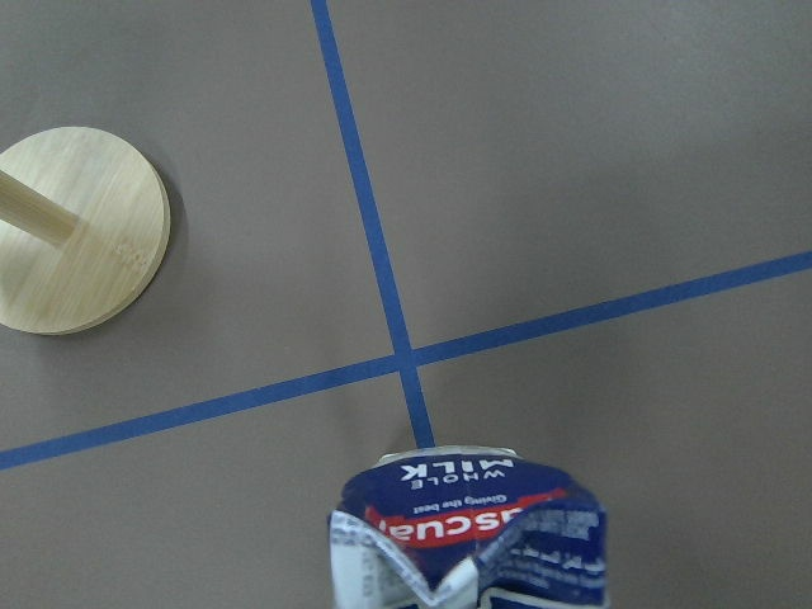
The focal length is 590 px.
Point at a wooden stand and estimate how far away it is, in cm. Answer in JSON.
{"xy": [83, 199], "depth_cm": 34.4}
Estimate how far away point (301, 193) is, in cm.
35.2
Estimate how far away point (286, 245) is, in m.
0.35
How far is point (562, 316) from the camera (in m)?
0.33
